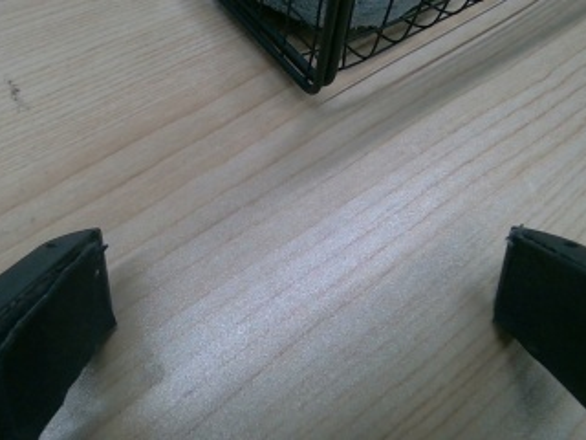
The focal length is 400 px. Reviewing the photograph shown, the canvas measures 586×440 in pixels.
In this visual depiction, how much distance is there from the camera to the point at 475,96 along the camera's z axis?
0.133m

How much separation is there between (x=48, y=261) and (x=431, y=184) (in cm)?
9.8

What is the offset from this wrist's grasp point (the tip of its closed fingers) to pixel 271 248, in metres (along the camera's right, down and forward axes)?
(-0.006, 0.001, -0.009)

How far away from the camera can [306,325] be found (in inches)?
3.79

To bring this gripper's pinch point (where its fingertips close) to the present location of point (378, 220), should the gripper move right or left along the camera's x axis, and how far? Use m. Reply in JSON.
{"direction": "right", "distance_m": 0.022}

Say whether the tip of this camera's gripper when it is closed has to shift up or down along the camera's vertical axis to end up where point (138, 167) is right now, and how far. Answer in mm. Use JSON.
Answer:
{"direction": "up", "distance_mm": 22}

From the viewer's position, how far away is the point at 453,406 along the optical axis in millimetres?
91

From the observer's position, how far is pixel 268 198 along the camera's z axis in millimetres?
111

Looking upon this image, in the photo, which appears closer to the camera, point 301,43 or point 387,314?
point 387,314

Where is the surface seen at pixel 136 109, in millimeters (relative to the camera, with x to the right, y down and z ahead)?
(-50, -35, 121)

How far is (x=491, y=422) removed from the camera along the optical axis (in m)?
0.090

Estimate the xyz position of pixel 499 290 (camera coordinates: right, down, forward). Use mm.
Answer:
(46, 16, 93)

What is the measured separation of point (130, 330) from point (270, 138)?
0.066 metres

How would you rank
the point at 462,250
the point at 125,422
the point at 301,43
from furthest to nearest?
the point at 301,43 → the point at 462,250 → the point at 125,422

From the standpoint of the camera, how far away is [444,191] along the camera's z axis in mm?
116

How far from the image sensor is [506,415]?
0.091m

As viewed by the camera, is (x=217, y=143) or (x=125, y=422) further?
(x=217, y=143)

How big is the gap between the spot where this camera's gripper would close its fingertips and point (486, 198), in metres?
0.055

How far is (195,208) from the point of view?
108 mm

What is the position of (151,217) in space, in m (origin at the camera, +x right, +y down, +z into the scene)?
(-0.039, -0.001, 0.105)

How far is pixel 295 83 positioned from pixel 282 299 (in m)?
0.072

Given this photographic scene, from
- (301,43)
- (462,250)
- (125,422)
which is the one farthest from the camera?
(301,43)

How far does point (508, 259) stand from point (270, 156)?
6.6 centimetres

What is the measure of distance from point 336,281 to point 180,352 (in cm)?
4.2

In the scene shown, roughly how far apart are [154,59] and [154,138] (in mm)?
34

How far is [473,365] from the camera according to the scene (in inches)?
3.75

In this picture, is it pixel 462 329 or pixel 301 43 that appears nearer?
pixel 462 329
